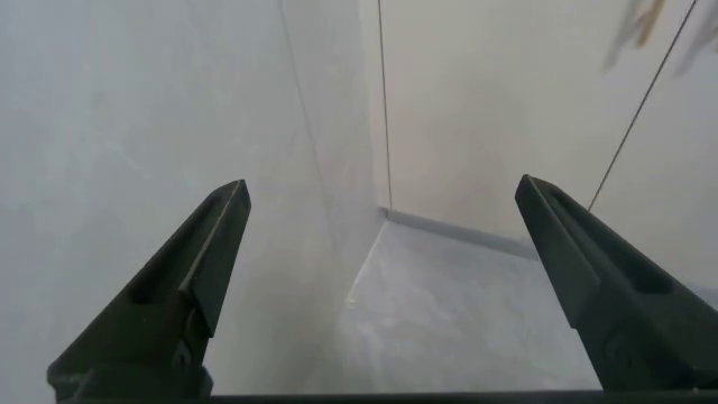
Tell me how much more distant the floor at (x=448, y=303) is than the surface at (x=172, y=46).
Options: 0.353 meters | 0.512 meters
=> 0.512 meters
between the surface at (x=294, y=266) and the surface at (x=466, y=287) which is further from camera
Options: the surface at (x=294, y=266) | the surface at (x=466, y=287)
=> the surface at (x=466, y=287)
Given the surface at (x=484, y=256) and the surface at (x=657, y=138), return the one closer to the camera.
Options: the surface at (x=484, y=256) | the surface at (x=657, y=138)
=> the surface at (x=657, y=138)
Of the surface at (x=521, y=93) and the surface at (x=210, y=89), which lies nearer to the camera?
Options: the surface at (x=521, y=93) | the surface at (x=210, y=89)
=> the surface at (x=210, y=89)
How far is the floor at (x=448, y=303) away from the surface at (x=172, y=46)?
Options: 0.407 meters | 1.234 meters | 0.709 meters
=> 0.709 meters
